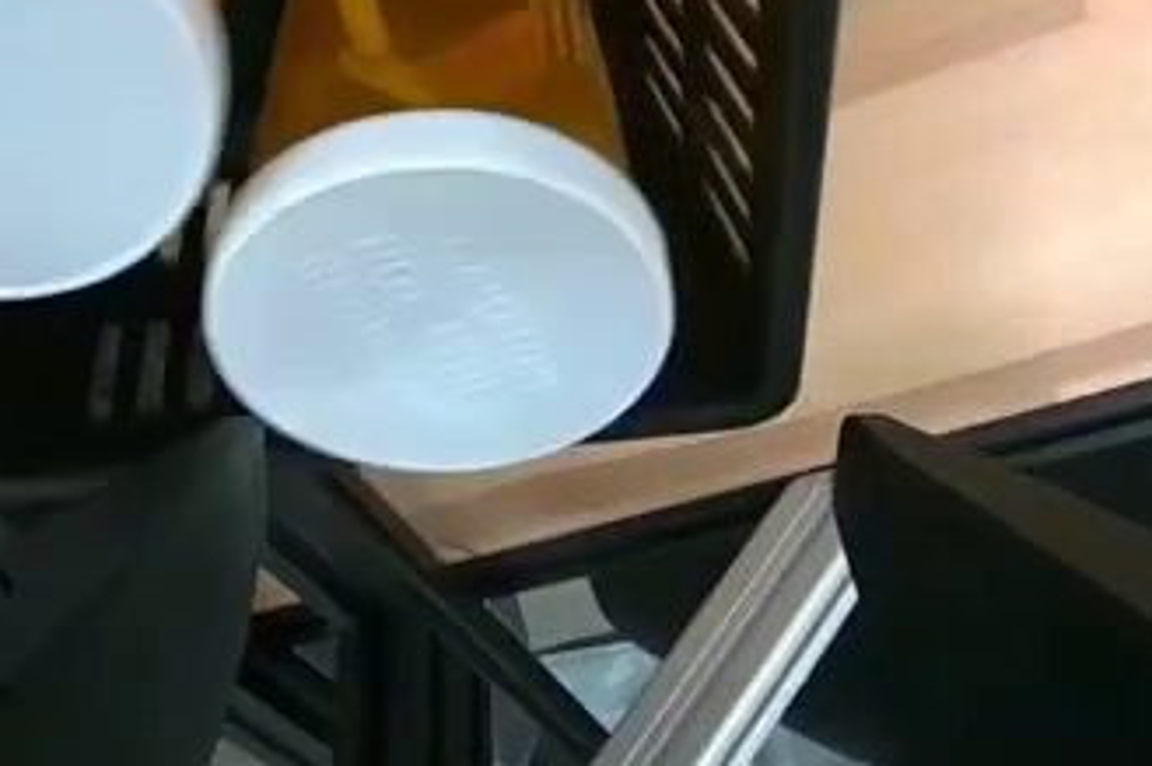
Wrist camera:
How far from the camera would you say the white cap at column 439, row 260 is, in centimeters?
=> 10.3
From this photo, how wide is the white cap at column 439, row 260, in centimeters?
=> 4.3
